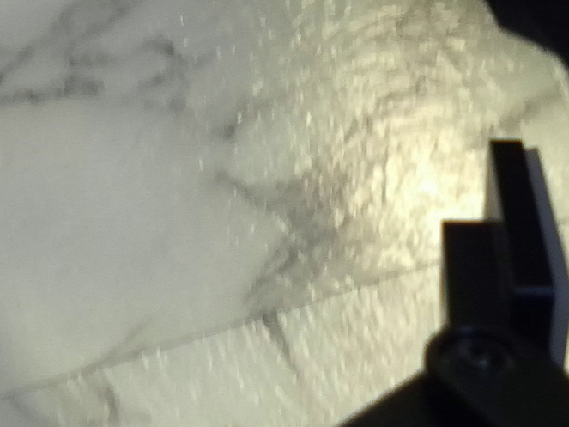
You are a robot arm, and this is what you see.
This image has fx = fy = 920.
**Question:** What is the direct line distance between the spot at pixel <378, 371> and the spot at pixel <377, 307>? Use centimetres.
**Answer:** 2.7

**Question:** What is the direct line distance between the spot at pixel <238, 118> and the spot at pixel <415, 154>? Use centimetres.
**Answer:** 6.0

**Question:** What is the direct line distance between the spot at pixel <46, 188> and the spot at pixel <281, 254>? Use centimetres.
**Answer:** 8.8

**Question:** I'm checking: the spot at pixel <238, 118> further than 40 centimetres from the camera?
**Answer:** nope

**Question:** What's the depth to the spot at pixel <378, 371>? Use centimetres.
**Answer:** 33.6

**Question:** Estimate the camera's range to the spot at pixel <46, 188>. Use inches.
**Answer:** 13.6

